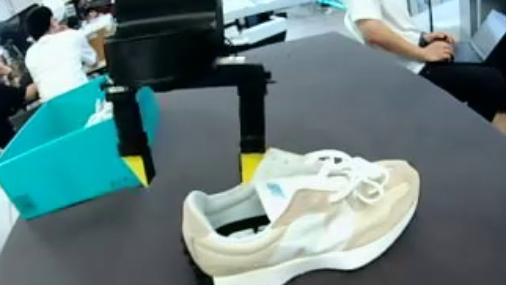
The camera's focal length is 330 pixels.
Find the true width of the shoe at pixel (321, 210).
roughly 130 millimeters

What's the depth to the shoe at pixel (321, 210)?
Maybe 309 millimeters.

